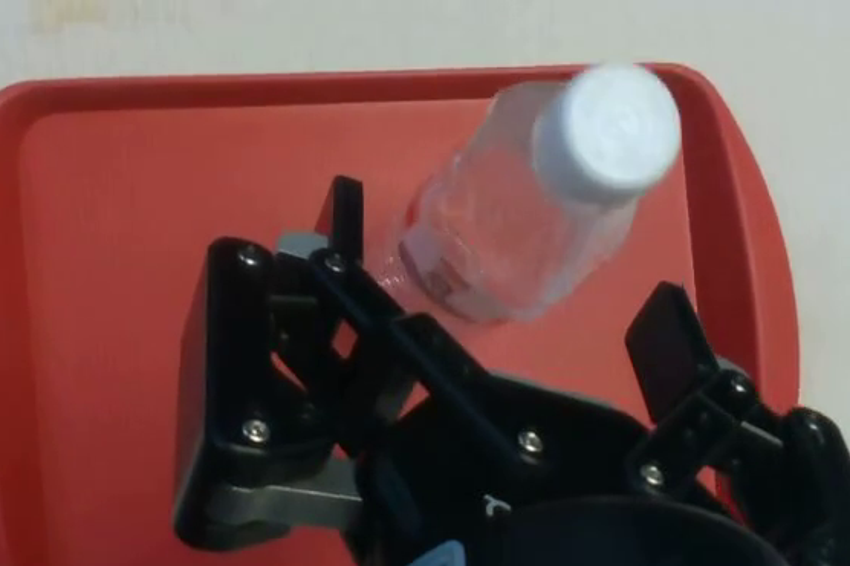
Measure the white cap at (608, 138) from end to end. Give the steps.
Actual span ≈ 3.0 cm
Edges: (562, 92), (654, 184)
Apparent span = √((654 - 562)² + (184 - 92)²) = 130 px
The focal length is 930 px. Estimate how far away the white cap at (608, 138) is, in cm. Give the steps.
Depth = focal length × actual span / apparent span = 930 × 3.0 / 130 = 21.5 cm
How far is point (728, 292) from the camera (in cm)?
45.9
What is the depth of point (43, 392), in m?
0.416
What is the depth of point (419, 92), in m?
0.453
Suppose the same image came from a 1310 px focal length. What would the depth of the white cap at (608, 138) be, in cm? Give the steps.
Depth = focal length × actual span / apparent span = 1310 × 3.0 / 130 = 30.2 cm
